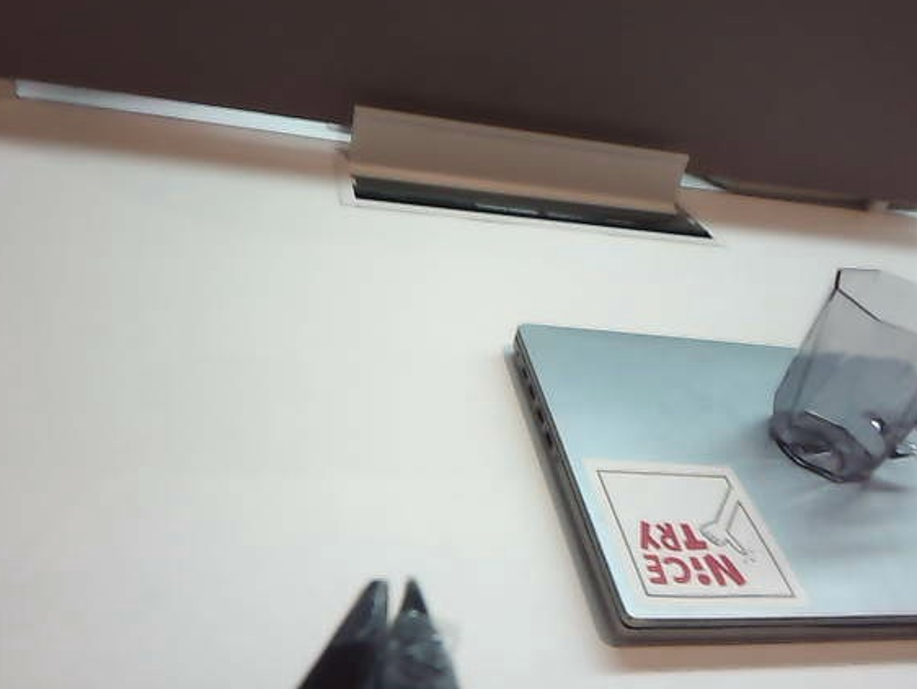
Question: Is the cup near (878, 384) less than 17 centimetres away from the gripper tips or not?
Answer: No

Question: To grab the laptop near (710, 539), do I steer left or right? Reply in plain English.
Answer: The laptop near (710, 539) is positioned to the gripper's right.

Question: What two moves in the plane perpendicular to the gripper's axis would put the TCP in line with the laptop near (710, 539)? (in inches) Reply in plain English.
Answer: The sideways and vertical offset from the gripper's axis to the laptop near (710, 539) is 5.1 inches right and 7.8 inches down.

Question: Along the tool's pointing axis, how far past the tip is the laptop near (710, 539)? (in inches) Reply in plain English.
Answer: The forward offset of the laptop near (710, 539) from the gripper's fingertips along the gripper's pointing direction is 8.1 inches.

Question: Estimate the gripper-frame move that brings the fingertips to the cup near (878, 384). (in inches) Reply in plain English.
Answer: Using the gripper's own axes, the move from the fingertips to the cup near (878, 384) is 9.0 inches right, 5.9 inches down and 10.6 inches forward.

